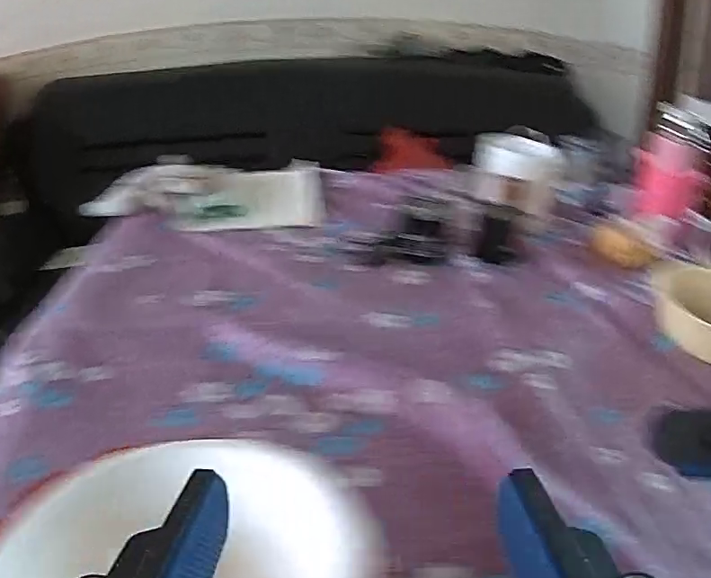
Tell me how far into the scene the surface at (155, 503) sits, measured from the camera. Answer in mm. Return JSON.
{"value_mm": 213}
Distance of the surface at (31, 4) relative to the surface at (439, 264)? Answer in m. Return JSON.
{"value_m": 1.807}
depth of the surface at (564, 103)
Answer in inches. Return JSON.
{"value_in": 65.3}
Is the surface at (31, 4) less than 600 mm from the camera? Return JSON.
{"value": false}
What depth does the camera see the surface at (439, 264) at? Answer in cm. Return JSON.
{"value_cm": 59.0}
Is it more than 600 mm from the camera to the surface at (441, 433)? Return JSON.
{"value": false}
